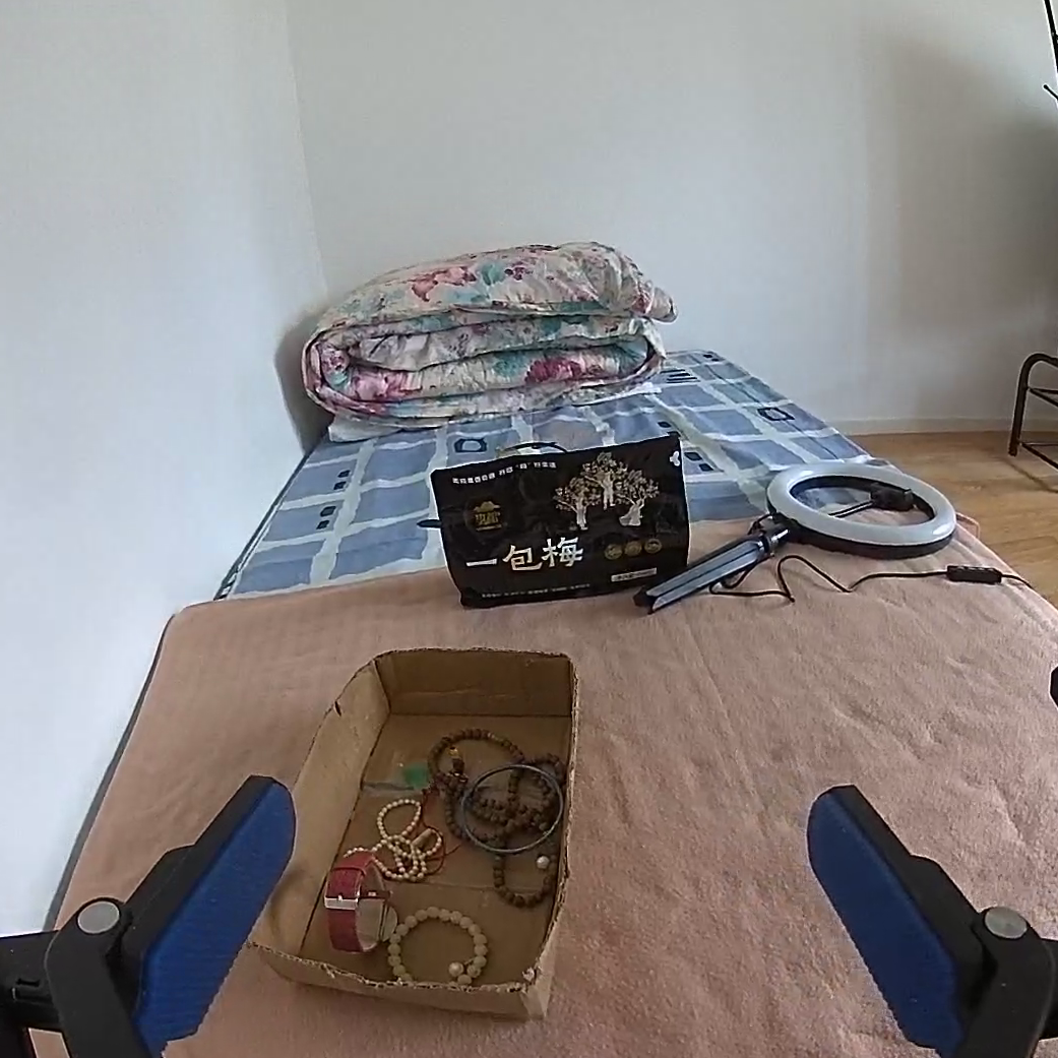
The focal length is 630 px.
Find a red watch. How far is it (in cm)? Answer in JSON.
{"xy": [351, 890], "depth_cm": 30.5}
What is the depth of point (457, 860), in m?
0.385
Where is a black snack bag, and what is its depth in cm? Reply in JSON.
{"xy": [566, 538], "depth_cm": 59.6}
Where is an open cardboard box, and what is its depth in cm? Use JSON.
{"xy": [340, 726], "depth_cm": 43.8}
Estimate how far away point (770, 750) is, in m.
0.438
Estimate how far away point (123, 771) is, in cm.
46.5
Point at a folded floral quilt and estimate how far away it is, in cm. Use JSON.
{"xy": [488, 324], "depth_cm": 112.5}
